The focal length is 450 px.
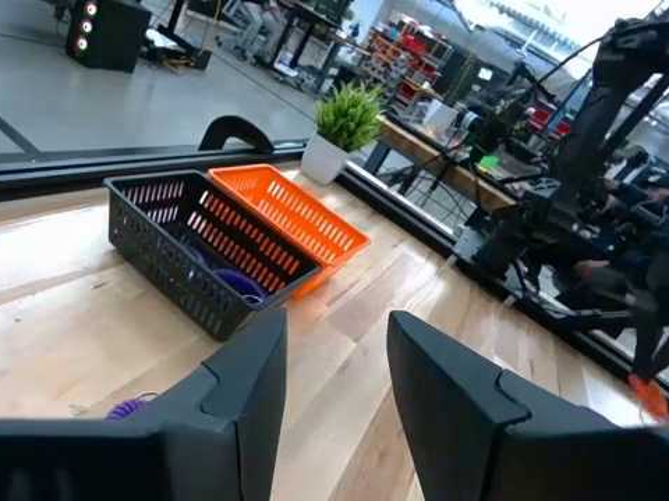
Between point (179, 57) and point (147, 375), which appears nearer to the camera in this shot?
point (147, 375)

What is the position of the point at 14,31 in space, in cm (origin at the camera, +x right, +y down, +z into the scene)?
(-209.4, -143.9, 281.0)

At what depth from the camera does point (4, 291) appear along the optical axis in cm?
26.7

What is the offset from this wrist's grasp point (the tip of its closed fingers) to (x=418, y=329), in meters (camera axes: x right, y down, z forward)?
(0.014, -0.004, -0.014)

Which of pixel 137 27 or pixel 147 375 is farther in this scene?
pixel 137 27

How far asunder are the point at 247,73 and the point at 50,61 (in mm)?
2499

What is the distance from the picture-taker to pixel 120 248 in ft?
1.12

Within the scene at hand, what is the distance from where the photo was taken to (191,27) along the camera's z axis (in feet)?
13.69

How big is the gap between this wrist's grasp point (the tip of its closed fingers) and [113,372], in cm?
21.1

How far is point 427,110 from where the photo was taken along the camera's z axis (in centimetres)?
206.7

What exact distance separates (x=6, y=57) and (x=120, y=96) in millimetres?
625

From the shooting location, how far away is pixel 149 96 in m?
3.06

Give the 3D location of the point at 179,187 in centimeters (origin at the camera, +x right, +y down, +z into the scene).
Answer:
(-14.2, -5.8, 40.4)

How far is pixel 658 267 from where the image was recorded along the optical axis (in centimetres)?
48.1

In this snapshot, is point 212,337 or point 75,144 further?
point 75,144

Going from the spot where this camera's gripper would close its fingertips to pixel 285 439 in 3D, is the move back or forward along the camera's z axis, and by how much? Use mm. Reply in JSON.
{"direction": "forward", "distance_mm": 178}

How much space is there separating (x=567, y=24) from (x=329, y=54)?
6.107ft

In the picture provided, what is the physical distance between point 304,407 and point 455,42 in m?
3.88

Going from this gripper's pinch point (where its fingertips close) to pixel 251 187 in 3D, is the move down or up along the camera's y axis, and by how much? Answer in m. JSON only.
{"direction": "up", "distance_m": 0.092}

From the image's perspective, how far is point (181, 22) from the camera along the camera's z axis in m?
4.12

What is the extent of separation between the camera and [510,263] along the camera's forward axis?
0.73 m

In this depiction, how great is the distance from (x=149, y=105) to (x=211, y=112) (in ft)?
1.81

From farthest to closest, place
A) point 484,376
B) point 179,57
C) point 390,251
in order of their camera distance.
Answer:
1. point 179,57
2. point 390,251
3. point 484,376

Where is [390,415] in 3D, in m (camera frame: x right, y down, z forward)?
(0.044, 0.132, 0.361)

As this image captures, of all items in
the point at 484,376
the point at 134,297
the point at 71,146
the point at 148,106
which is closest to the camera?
the point at 484,376

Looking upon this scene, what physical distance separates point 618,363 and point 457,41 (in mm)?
3517

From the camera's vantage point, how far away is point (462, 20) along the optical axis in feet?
11.81
